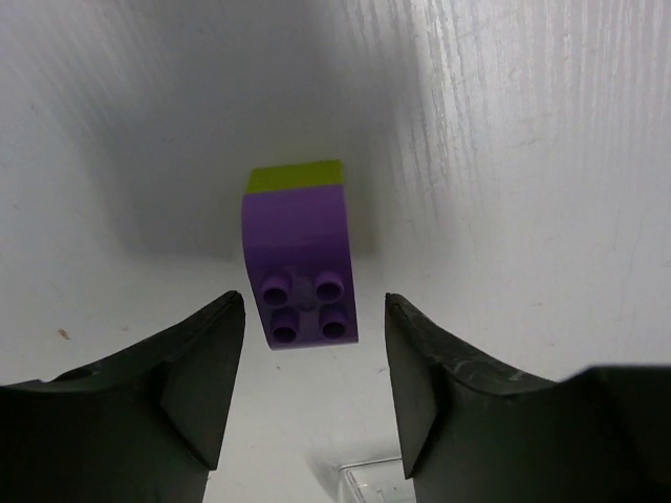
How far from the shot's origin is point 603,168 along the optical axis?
0.490ft

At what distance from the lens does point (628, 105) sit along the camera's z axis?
0.448ft

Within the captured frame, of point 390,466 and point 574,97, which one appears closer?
point 574,97

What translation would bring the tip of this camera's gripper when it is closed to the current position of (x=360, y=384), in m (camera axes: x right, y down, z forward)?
(0.022, 0.051, 0.068)

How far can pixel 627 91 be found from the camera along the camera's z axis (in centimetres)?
13.4

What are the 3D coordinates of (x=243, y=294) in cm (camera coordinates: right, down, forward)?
(-3.7, 1.7, 18.0)

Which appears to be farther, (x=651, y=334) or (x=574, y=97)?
(x=651, y=334)

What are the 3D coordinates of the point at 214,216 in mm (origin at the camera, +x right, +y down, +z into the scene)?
(-43, -15, 157)

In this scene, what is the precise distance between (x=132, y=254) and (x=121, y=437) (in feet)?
0.385

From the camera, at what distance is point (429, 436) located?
8.3cm

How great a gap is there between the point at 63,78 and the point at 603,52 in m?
0.169

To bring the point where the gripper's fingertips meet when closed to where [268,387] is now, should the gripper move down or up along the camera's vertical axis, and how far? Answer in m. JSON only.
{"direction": "down", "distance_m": 0.053}

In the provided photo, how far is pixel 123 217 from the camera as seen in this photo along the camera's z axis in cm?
15.7

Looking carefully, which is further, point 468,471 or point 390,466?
point 390,466

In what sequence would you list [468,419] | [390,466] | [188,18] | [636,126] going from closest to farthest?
[468,419]
[188,18]
[636,126]
[390,466]

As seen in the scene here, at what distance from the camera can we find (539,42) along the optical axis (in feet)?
0.410

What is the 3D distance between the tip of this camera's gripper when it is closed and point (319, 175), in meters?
0.045

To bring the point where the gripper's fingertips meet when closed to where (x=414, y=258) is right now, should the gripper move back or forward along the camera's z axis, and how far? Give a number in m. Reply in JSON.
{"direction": "forward", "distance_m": 0.022}

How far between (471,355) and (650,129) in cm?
11.8

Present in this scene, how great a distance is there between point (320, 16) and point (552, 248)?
127mm

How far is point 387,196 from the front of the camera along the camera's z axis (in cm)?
15.4

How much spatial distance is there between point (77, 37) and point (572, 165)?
0.169 m

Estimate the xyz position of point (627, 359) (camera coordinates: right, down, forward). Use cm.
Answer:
(15.6, 5.5, 21.2)

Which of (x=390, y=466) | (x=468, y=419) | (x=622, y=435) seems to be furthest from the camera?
(x=390, y=466)

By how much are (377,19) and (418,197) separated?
0.204ft

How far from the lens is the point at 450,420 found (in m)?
0.069

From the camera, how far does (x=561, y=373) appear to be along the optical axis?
21.7cm
